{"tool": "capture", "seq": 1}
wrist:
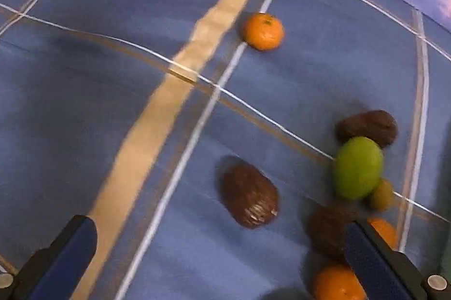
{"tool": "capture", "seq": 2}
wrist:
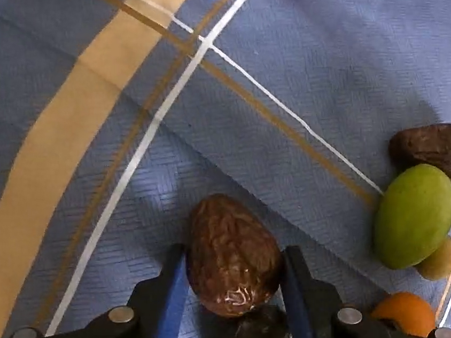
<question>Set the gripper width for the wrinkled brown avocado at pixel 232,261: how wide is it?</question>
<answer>3.2 cm.</answer>
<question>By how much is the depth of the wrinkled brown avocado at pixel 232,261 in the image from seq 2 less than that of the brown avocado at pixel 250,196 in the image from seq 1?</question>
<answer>7.8 cm.</answer>
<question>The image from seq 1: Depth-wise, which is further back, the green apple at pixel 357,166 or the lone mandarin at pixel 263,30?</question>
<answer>The lone mandarin.</answer>
